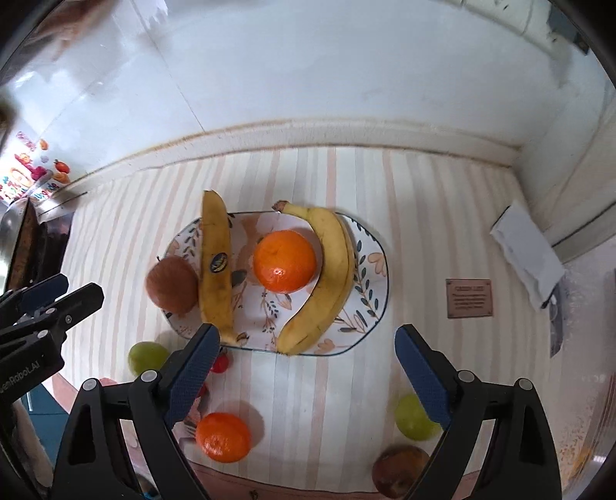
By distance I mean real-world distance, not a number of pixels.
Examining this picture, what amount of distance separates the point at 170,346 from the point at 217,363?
8.7 centimetres

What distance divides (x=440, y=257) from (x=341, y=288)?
143mm

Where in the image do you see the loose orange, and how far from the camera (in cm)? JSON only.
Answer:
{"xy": [223, 436], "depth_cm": 18.6}

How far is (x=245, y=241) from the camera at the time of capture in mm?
291

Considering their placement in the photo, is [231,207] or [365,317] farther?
[231,207]

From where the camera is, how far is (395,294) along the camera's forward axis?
259mm

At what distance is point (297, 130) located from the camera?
0.316 meters

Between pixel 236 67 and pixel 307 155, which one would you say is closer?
pixel 236 67

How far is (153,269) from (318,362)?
0.685ft

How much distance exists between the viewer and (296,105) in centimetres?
28.4

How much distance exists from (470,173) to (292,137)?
293 mm

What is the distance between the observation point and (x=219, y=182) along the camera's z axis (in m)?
0.341

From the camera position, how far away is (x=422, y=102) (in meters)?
0.247

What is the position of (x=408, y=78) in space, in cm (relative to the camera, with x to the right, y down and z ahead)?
(13.1, -23.3, 21.5)

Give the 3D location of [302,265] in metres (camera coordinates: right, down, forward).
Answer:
(-0.004, 0.004, 0.228)

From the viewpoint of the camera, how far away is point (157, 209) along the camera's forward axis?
344 mm

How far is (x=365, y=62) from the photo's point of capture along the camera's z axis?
0.204 m
